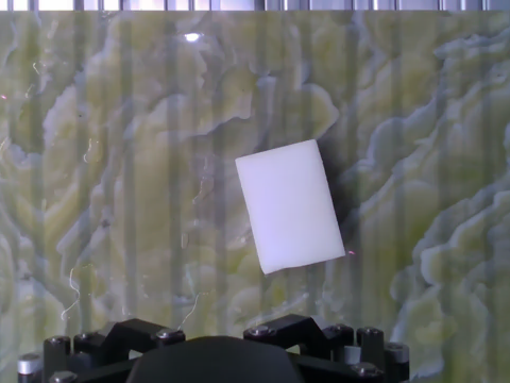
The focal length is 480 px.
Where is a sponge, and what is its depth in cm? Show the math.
Location: (282, 176)
Edge pixels: (276, 149), (304, 265)
Apparent size = sqrt((304 - 276)**2 + (265 - 149)**2) = 119 px
Physical size ~ 9.5 cm
Distance = focal length * physical size / apparent size = 480 * 9.5 / 119 = 38.3 cm
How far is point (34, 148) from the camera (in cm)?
40.9
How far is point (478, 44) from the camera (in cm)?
41.3
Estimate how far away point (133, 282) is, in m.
0.410
